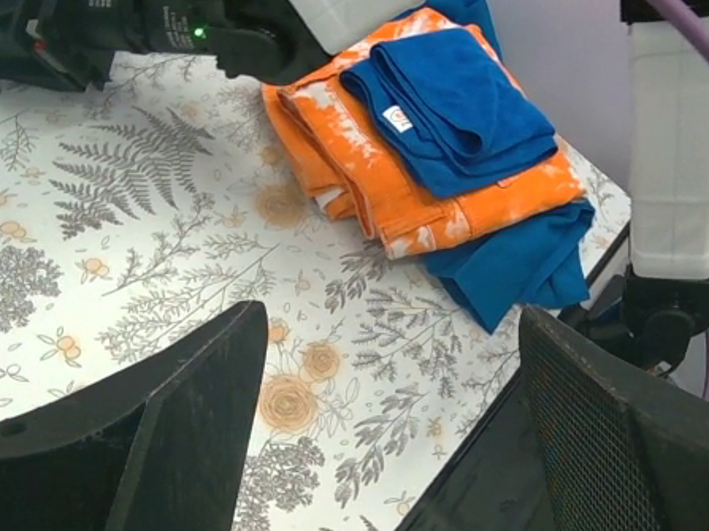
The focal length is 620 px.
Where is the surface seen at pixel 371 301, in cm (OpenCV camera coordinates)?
(1.4, 2.9, 49.9)

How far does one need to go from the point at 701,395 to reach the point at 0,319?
0.61 meters

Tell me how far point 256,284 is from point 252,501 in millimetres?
156

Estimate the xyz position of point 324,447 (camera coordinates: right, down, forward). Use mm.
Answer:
(-20, 121, 420)

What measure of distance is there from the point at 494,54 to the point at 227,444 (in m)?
0.61

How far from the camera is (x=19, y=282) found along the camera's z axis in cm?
41.3

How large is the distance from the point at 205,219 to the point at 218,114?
11.8 cm

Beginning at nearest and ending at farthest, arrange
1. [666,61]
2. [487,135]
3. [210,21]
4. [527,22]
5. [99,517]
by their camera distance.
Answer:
[99,517] < [666,61] < [210,21] < [487,135] < [527,22]

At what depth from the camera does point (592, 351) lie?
10.9 cm

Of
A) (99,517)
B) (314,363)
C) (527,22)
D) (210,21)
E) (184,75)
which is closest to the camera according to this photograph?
(99,517)

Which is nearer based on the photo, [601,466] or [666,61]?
[601,466]

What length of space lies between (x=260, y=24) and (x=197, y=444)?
346mm

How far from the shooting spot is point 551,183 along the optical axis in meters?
0.56

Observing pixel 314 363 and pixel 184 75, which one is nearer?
pixel 314 363

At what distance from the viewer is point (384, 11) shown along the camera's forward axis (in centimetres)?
36.9

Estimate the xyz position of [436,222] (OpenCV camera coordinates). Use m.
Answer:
(0.068, -0.035, 0.508)

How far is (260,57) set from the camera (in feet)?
1.31

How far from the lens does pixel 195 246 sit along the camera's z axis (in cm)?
47.2

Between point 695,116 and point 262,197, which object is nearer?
point 695,116

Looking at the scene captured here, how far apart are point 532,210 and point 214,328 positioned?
0.46 metres

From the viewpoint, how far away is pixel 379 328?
1.596ft

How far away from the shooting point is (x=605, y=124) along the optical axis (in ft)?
2.37

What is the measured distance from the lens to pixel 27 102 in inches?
19.45
